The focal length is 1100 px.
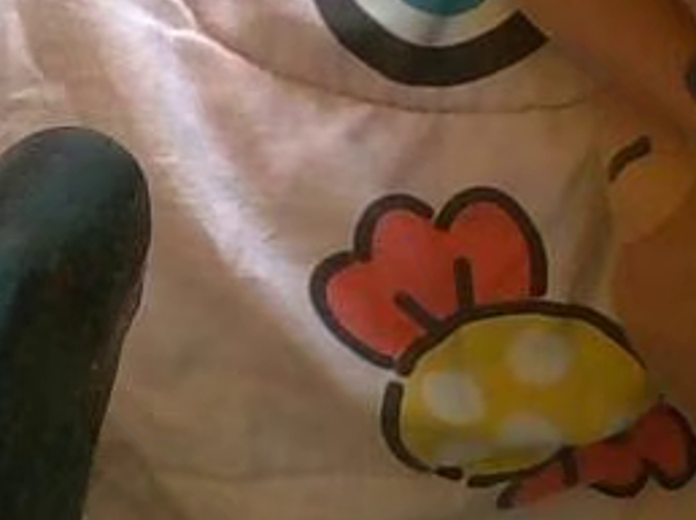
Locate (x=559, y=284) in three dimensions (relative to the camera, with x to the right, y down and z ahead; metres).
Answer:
(0.049, 0.006, 0.251)

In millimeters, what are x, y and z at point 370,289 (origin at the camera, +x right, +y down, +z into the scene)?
(5, 7, 254)

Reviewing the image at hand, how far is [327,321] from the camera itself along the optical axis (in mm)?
255

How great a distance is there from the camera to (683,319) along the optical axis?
206 millimetres

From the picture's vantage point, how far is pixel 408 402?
25.6 centimetres

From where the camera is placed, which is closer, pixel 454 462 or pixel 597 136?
pixel 597 136

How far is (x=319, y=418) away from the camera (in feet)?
0.862

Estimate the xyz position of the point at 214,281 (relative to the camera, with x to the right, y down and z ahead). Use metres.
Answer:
(-0.031, 0.005, 0.254)

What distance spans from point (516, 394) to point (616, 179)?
0.063 meters

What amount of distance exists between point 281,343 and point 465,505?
0.066 meters

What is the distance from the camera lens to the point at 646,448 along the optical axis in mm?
270

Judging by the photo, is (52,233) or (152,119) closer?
(52,233)

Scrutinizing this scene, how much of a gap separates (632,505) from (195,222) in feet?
0.426

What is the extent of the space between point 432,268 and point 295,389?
0.142ft

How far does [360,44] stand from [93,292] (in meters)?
0.175

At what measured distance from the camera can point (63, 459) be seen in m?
0.083

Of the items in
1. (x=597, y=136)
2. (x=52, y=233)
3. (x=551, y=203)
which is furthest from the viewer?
(x=551, y=203)

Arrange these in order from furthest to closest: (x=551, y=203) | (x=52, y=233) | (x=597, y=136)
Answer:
1. (x=551, y=203)
2. (x=597, y=136)
3. (x=52, y=233)

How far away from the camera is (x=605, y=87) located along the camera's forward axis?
21.2 centimetres

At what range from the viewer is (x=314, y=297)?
255mm

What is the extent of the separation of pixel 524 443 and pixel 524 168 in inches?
2.57

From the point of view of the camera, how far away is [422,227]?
253 millimetres

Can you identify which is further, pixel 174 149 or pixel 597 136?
pixel 174 149
